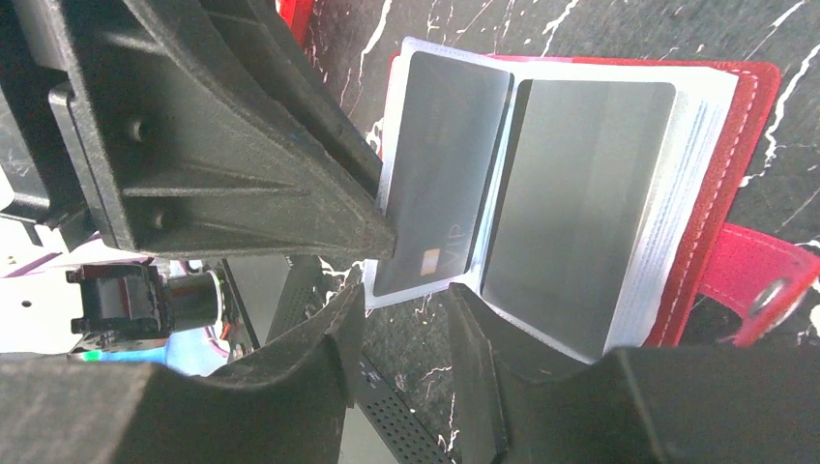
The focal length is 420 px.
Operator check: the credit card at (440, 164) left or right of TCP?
right
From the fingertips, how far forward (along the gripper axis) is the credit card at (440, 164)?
1.2 inches
